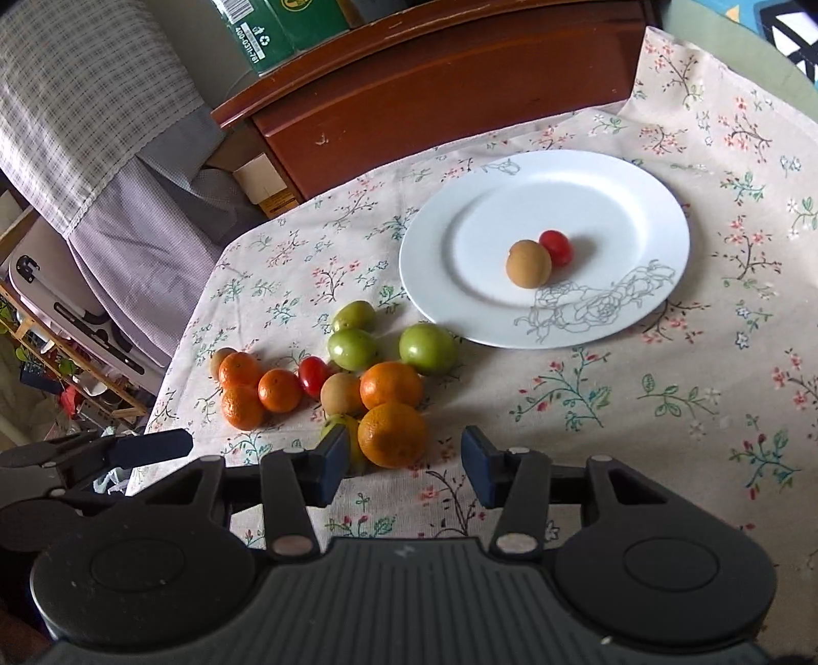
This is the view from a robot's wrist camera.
1. Let me know the depth of the orange at x=393, y=433.
Seen from the camera, the orange at x=393, y=433 lies at a depth of 6.7 inches.
2. Let me know the depth of the floral cloth.
Seen from the camera, the floral cloth lies at a depth of 5.6 inches.
3. Let me know the depth of the white plate.
Seen from the camera, the white plate lies at a depth of 8.7 inches.
